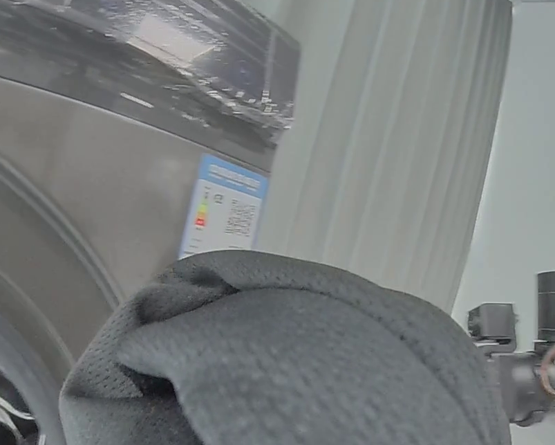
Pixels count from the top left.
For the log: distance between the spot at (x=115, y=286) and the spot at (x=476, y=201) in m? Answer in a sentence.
That's roughly 2.41 m.
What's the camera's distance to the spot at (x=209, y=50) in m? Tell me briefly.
0.25 m.
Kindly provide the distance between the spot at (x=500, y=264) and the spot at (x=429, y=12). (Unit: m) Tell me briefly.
Around 1.62 m.
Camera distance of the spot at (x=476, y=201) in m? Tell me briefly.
2.18 m.
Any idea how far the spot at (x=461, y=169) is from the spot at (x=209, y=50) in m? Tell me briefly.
Roughly 1.90 m in a straight line.
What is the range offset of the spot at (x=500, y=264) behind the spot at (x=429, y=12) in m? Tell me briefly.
Just about 0.79 m.
